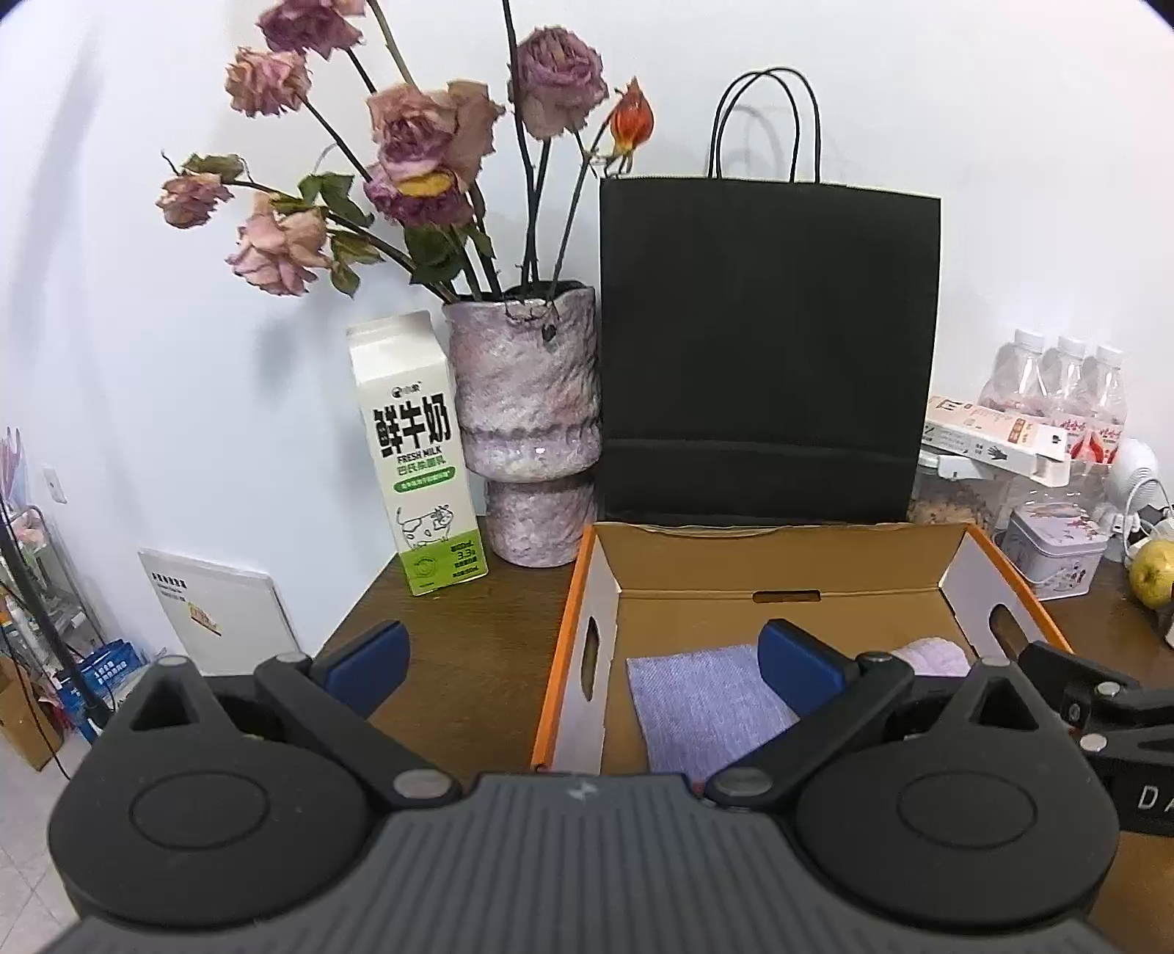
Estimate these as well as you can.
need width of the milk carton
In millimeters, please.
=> 72
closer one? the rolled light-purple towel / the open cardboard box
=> rolled light-purple towel
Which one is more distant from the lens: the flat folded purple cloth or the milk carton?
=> milk carton
